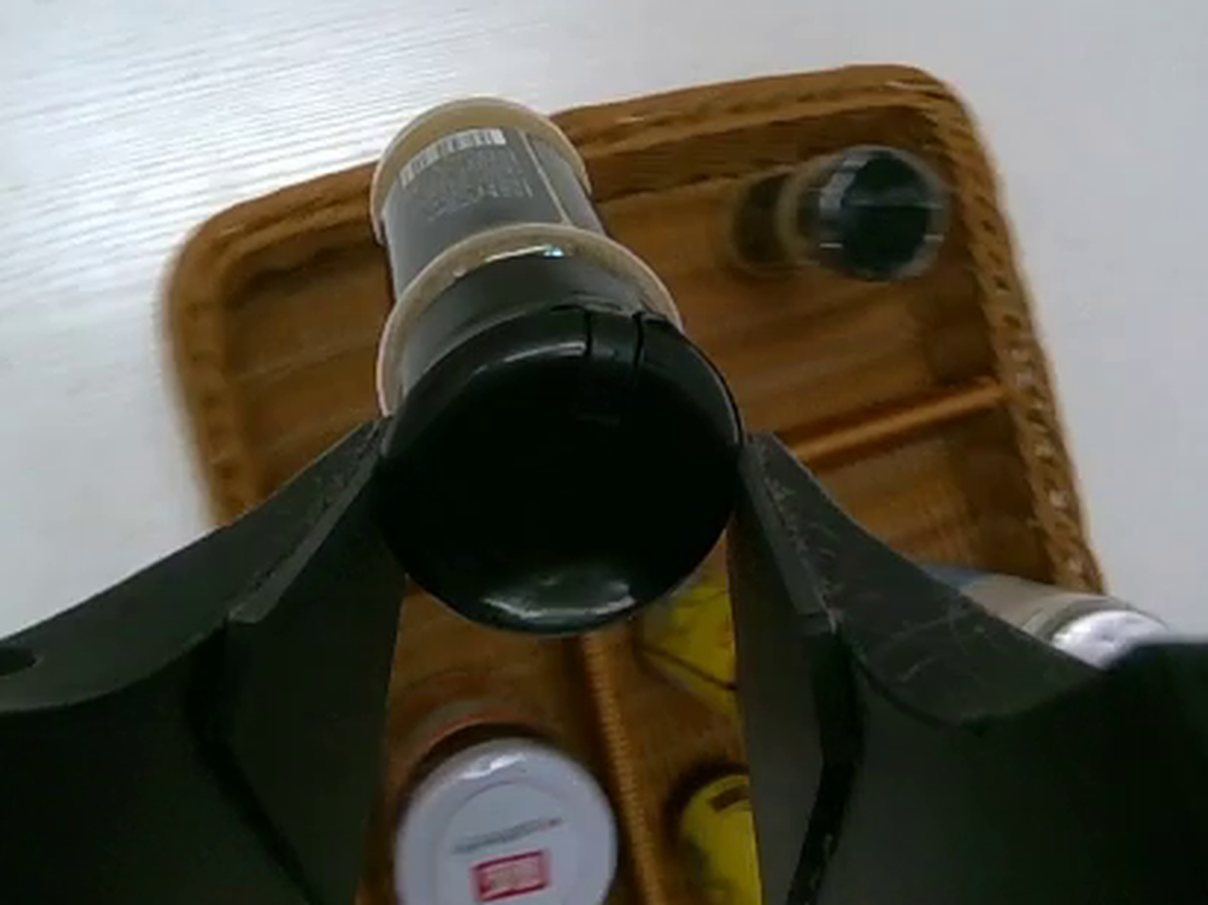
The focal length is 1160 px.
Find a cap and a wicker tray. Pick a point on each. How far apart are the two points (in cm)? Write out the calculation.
Cap: at (504, 835), depth ≈ 32.1 cm
Wicker tray: at (274, 371), depth ≈ 40.3 cm
Gap in the image plane ≈ 15.4 cm
Depth gap = 40.3 − 32.1 = 8.2 cm
Total distance = √(gap in the image plane² + depth gap²) = √(15.4² + 8.2²) = 17.4 cm
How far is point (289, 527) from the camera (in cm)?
10.6
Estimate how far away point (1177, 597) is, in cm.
50.2
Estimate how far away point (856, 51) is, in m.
0.481
